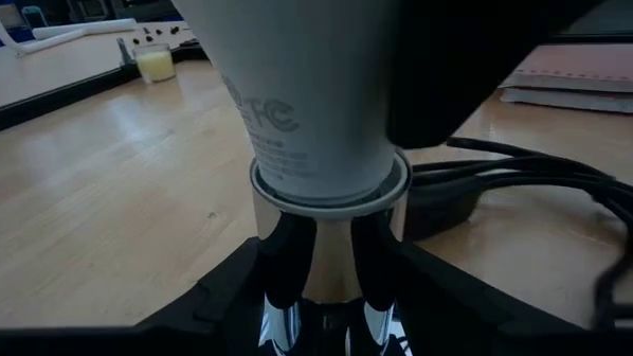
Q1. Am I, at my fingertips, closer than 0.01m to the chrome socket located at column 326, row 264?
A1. nope

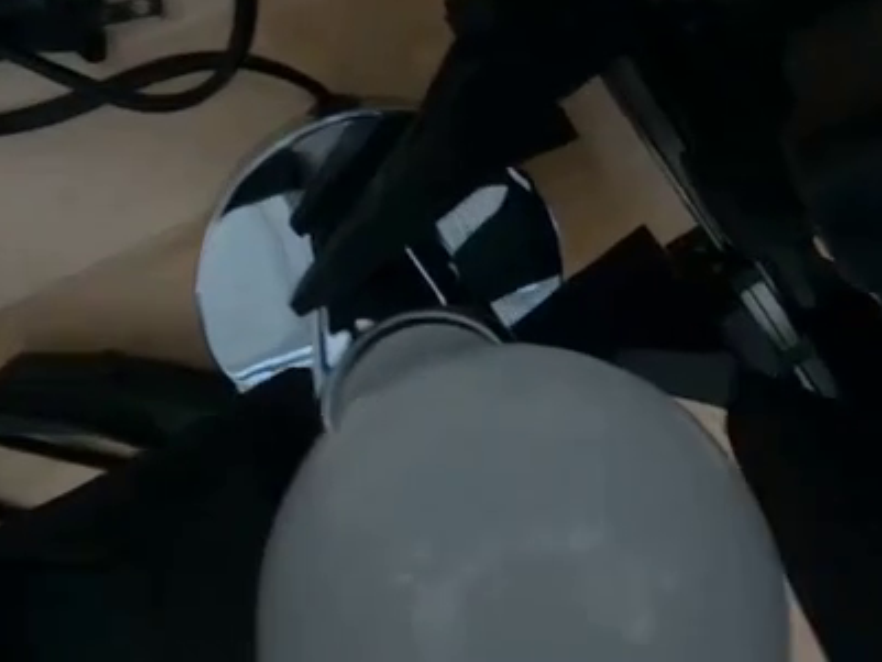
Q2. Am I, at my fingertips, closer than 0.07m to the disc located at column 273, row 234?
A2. nope

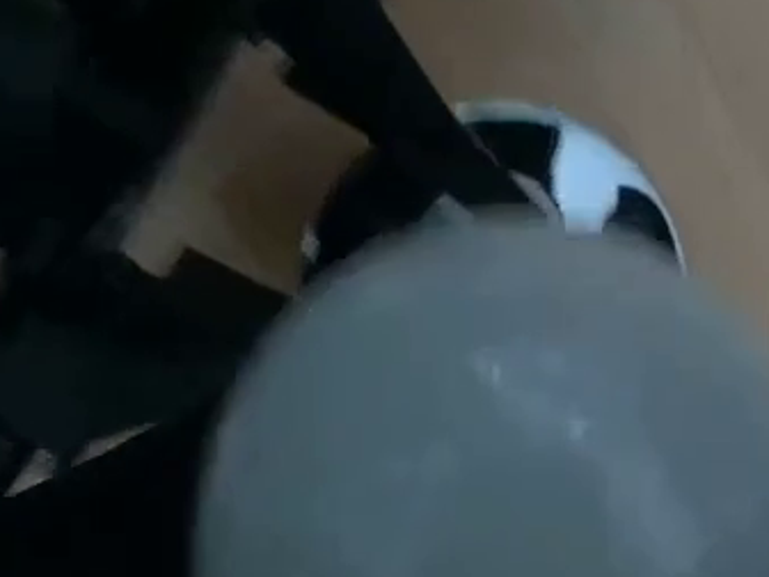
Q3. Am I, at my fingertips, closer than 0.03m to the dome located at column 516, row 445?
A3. nope

